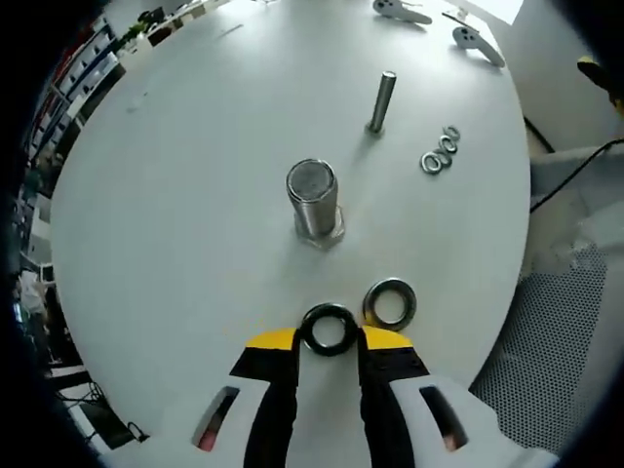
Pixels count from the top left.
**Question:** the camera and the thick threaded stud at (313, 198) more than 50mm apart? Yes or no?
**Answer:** Yes.

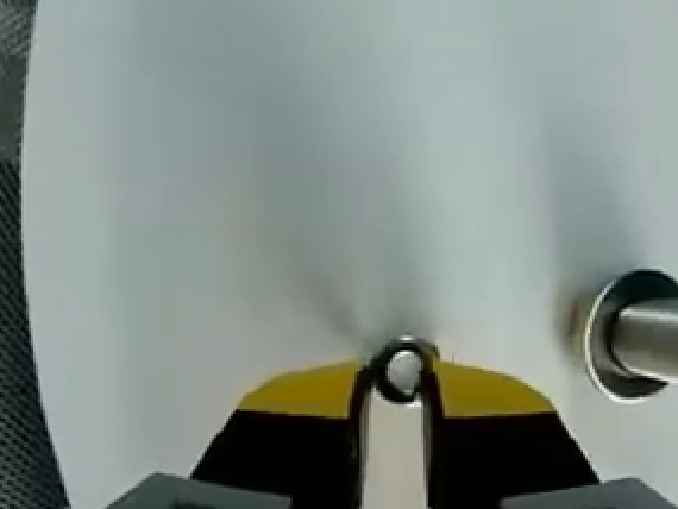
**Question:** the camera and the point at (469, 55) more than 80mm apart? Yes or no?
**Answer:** Yes.

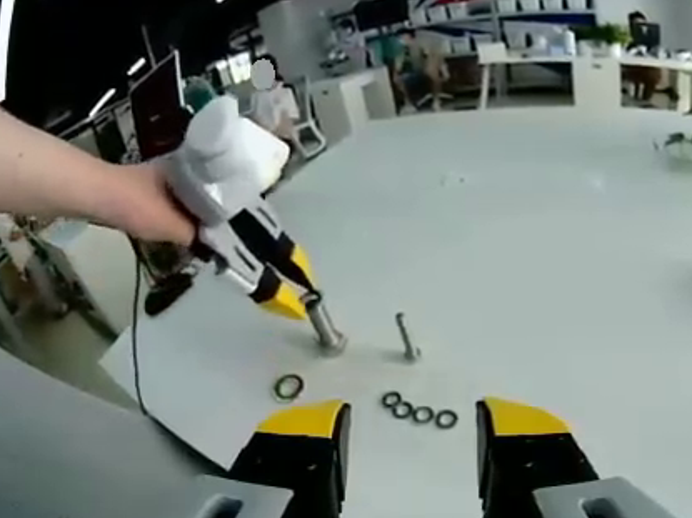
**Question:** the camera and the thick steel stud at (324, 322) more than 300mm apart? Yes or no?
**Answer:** Yes.

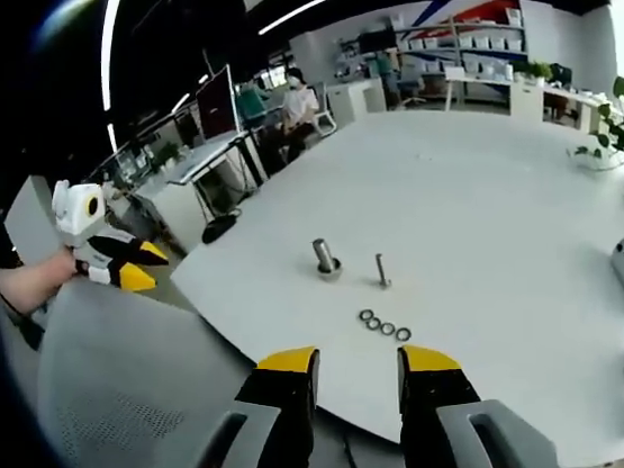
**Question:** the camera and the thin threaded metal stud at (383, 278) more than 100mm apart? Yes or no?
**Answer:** Yes.

